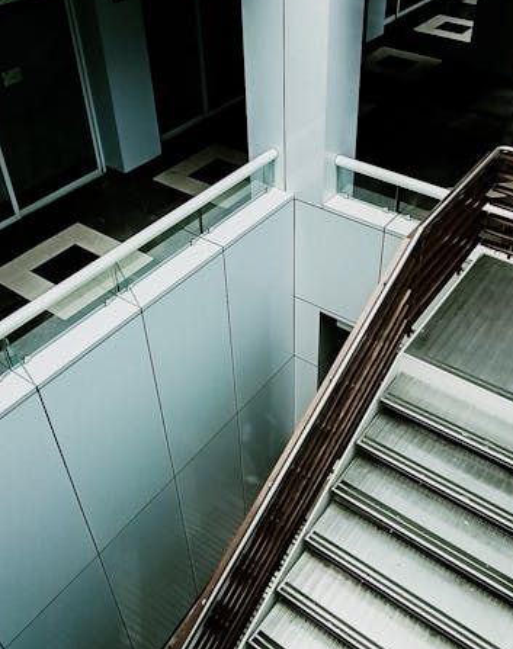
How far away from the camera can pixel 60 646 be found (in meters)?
5.81

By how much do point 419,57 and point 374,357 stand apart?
26.0 feet

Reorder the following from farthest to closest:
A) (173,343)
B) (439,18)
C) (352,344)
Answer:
1. (439,18)
2. (173,343)
3. (352,344)

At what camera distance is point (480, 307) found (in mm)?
5863

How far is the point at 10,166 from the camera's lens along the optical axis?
7.32 metres

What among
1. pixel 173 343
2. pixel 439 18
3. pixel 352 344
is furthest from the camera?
pixel 439 18

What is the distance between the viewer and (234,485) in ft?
25.2

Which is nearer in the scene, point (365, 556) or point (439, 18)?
point (365, 556)

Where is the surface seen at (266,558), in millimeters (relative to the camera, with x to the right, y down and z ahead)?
(79, 1648, 4700)

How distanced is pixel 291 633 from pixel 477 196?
3993 millimetres

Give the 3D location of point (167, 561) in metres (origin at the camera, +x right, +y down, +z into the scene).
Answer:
(-0.90, 2.45, 6.95)

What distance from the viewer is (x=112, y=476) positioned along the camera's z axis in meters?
5.76

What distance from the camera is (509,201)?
6.15 meters

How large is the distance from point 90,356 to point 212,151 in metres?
4.27

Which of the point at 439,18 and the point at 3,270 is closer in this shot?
the point at 3,270

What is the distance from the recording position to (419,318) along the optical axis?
18.9ft

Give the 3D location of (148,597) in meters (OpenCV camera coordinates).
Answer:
(-1.08, 2.79, 6.88)

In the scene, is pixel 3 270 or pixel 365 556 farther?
pixel 3 270

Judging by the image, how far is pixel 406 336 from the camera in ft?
18.4

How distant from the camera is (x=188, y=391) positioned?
6.31 meters

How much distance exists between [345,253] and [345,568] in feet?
10.1

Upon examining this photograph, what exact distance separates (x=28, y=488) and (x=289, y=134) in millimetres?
3851

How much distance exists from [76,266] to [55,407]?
7.17ft
